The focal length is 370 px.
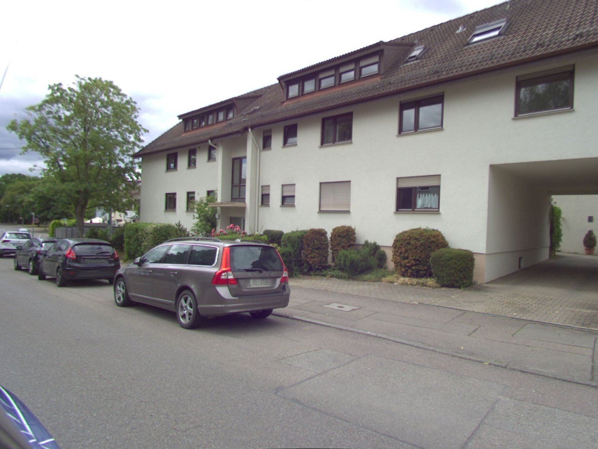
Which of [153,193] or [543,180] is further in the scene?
[153,193]

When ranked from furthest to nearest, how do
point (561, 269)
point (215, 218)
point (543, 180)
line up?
point (215, 218)
point (561, 269)
point (543, 180)

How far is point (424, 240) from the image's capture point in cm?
1157

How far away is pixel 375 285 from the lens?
39.2 feet

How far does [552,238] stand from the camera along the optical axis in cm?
1849

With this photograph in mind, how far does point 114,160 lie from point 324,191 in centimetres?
2374

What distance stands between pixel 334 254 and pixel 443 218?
4929mm

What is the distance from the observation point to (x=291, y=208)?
17113 mm

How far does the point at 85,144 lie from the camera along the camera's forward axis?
27366mm

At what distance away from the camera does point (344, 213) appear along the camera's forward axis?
49.2ft

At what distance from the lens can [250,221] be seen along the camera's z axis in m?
18.6

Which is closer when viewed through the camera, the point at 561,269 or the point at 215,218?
the point at 561,269

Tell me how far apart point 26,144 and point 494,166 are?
3111 centimetres

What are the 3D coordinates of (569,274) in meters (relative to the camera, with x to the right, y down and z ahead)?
(10.10, 1.82, 13.57)

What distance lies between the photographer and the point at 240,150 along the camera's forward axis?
2010 centimetres

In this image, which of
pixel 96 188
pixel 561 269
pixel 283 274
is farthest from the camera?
pixel 96 188

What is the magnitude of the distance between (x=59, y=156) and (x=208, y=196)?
10.8m

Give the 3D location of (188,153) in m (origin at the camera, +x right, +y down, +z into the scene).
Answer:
(-7.26, -4.55, 24.80)

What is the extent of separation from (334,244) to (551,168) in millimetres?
7499

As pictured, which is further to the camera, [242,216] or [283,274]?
[242,216]

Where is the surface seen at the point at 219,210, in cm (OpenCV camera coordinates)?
(-429, -72, 2034)

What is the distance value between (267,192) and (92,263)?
8.71 metres

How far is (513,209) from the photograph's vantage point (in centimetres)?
1324
